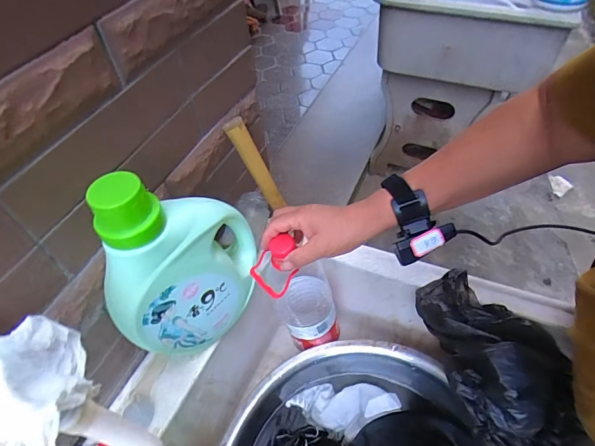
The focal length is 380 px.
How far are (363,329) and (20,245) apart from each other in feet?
1.86

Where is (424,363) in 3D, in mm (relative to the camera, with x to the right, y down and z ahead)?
(194, 214, 574)

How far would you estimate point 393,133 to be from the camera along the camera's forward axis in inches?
63.24

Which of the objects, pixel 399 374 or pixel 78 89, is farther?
pixel 399 374

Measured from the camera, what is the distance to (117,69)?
36.3 cm

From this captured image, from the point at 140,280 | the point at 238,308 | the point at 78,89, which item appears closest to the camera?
the point at 78,89

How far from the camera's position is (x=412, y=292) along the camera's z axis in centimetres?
57.9

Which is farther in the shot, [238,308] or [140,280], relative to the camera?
[238,308]

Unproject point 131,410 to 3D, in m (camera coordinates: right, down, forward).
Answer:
(-0.206, 0.233, 0.469)

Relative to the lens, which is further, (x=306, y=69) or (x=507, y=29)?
(x=306, y=69)

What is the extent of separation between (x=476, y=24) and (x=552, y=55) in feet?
0.81

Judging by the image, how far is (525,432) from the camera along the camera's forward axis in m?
0.44

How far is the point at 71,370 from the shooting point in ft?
0.99

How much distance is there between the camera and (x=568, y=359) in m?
0.51

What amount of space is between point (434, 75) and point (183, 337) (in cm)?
120.7

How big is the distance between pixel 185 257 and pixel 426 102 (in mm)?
1400

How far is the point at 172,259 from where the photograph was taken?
0.38 meters

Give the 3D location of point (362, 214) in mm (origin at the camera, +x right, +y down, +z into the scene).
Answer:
(72, -9, 416)

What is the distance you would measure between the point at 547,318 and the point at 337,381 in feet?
1.07

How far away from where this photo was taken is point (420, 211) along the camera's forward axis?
413 millimetres

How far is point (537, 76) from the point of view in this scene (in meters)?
1.18

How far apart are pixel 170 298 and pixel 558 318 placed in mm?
503

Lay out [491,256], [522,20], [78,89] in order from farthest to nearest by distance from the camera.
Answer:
[491,256], [522,20], [78,89]
